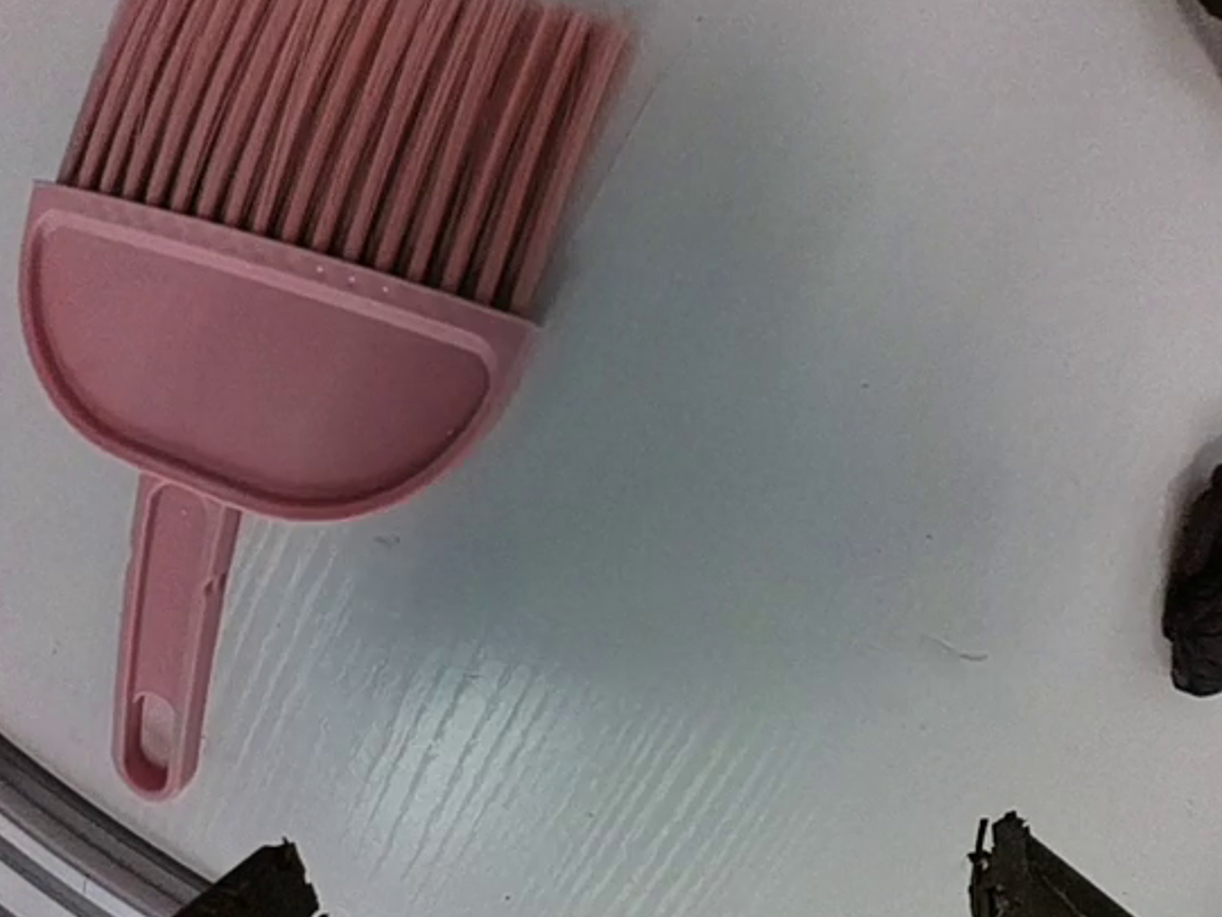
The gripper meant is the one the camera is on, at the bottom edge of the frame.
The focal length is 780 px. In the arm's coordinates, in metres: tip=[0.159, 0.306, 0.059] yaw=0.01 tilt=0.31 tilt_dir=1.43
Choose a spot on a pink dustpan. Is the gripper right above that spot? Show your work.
Pink dustpan: pixel (278, 380)
Where the gripper would land: (625, 706)
Offset right in the image ≈ -0.066 m
Offset up in the image ≈ 0.069 m
Image right, in the arm's axes = (cos(yaw), sin(yaw)) = (cos(0.01), sin(0.01)) = (1.000, 0.010)
Image up, in the arm's axes = (-sin(yaw), cos(yaw)) = (-0.010, 1.000)
Move = offset right × image right + offset up × image up = -0.066 × (1.000, 0.010) + 0.069 × (-0.010, 1.000) = (-0.067, 0.068) m
New position = tip + move = (0.159, 0.306) + (-0.067, 0.068) = (0.092, 0.374) m
Distance to move = √((-0.067)² + 0.068²) = 0.095 m
Lined up (within 0.02 m)? 0.095 ≥ 0.02, so no
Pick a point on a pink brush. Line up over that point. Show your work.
Pink brush: pixel (287, 245)
Where the gripper would land: (625, 706)
Offset right in the image ≈ -0.063 m
Offset up in the image ≈ 0.095 m
Image right, in the arm's axes = (cos(yaw), sin(yaw)) = (cos(0.01), sin(0.01)) = (1.000, 0.010)
Image up, in the arm's axes = (-sin(yaw), cos(yaw)) = (-0.010, 1.000)
Move = offset right × image right + offset up × image up = -0.063 × (1.000, 0.010) + 0.095 × (-0.010, 1.000) = (-0.064, 0.094) m
New position = tip + move = (0.159, 0.306) + (-0.064, 0.094) = (0.095, 0.400) m
Distance to move = √((-0.064)² + 0.094²) = 0.114 m
Lined up to begin with (within 0.02 m)? 0.114 ≥ 0.02, so no
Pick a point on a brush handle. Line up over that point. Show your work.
Brush handle: pixel (181, 538)
Where the gripper would land: (625, 706)
Offset right in the image ≈ -0.094 m
Offset up in the image ≈ 0.038 m
Image right, in the arm's axes = (cos(yaw), sin(yaw)) = (cos(0.01), sin(0.01)) = (1.000, 0.010)
Image up, in the arm's axes = (-sin(yaw), cos(yaw)) = (-0.010, 1.000)
Move = offset right × image right + offset up × image up = -0.094 × (1.000, 0.010) + 0.038 × (-0.010, 1.000) = (-0.094, 0.037) m
New position = tip + move = (0.159, 0.306) + (-0.094, 0.037) = (0.065, 0.343) m
Distance to move = √((-0.094)² + 0.037²) = 0.101 m
Lined up to begin with (within 0.02 m)? 0.101 ≥ 0.02, so no
